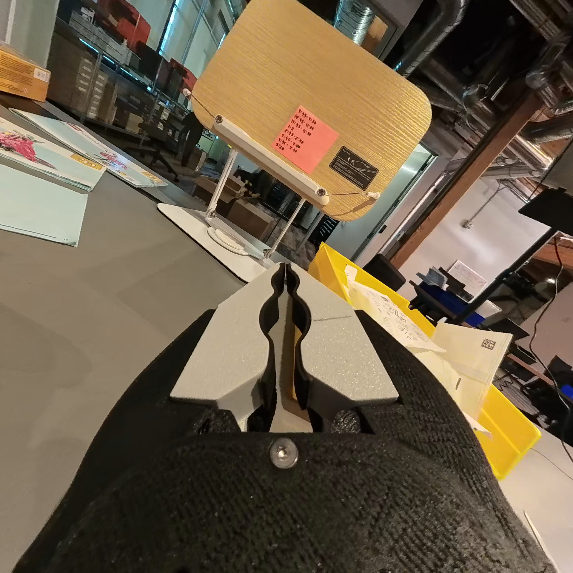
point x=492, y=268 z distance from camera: 15.8 ft
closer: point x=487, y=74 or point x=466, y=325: point x=466, y=325
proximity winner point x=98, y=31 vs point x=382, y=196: point x=98, y=31
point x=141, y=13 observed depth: 11.5 ft
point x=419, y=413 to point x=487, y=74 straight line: 11.8 ft
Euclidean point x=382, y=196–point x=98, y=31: 13.5 ft
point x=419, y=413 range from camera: 0.2 ft
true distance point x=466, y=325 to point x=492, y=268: 13.5 ft
